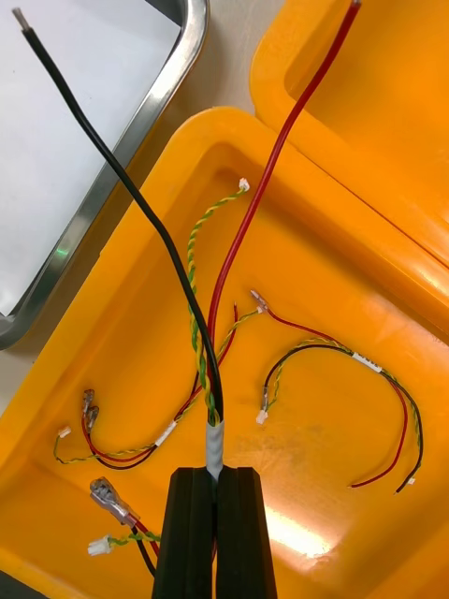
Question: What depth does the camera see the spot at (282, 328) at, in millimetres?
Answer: About 255 millimetres.

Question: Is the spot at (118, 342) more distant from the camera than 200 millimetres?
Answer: Yes.

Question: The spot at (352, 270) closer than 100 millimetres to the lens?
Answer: No.

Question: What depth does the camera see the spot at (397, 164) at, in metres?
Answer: About 0.227 metres.

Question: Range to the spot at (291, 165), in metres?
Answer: About 0.168 metres.

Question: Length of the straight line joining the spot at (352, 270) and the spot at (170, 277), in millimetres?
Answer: About 121 millimetres.

